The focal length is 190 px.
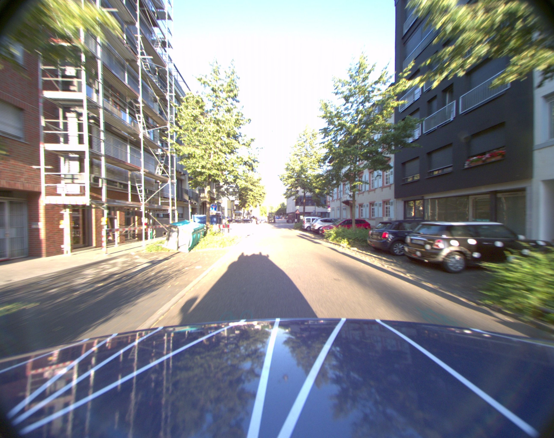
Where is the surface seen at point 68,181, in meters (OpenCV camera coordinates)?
(-9.20, -1.74, 8.53)

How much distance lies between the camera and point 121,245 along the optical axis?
11930 mm

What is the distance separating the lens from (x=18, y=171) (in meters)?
7.01

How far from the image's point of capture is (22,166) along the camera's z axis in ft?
23.5

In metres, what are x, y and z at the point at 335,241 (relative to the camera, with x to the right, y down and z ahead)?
(3.64, 1.31, 12.29)

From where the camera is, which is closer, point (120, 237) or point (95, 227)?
point (95, 227)

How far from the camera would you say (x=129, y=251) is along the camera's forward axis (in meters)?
10.1

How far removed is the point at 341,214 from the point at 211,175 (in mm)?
23176

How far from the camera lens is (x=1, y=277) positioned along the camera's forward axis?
575 centimetres

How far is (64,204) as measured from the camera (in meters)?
7.39

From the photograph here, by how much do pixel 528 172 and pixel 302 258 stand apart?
10061 mm

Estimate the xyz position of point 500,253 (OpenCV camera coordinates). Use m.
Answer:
(5.87, 0.85, 5.13)

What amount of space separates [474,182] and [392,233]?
21.8ft

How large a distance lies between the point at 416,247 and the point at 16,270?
13129mm

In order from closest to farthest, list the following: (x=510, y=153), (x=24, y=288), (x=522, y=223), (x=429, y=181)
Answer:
(x=24, y=288), (x=510, y=153), (x=522, y=223), (x=429, y=181)

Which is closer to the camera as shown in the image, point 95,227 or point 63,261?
point 63,261

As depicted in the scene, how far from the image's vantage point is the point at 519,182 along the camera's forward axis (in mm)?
8399

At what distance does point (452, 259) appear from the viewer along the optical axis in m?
5.31

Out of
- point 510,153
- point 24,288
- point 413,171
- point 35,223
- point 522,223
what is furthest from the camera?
point 413,171

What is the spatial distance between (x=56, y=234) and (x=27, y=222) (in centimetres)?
96

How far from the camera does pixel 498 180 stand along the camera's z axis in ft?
30.0

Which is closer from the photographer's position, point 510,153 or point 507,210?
point 510,153

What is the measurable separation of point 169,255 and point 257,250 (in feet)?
13.7
